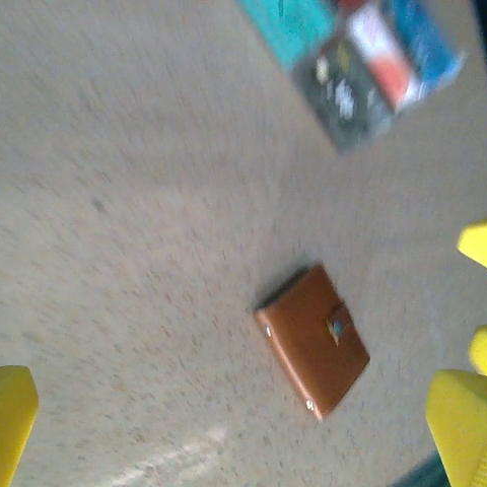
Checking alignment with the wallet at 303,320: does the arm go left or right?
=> right
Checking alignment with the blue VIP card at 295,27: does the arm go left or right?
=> right
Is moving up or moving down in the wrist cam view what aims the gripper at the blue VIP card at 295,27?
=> up
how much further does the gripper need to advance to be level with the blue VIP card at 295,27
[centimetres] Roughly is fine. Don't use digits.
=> thirty-three centimetres
